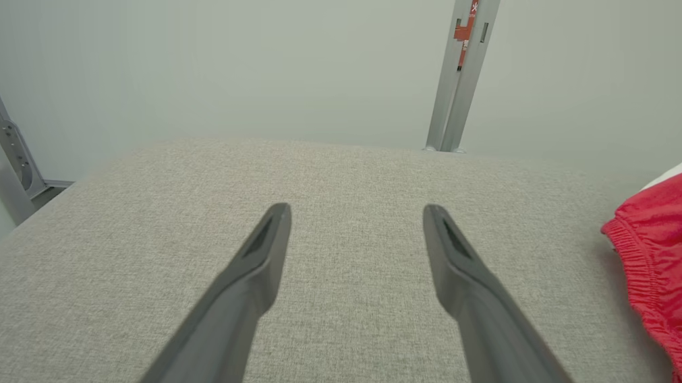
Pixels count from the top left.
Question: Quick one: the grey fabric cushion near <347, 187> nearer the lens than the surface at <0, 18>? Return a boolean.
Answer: true

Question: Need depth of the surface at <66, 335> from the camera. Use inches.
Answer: 8 inches

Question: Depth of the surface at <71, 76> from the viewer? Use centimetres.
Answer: 70 centimetres

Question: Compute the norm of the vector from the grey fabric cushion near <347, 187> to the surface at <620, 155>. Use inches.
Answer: 30 inches

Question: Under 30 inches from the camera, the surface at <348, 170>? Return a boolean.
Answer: true

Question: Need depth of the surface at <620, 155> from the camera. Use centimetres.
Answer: 73 centimetres

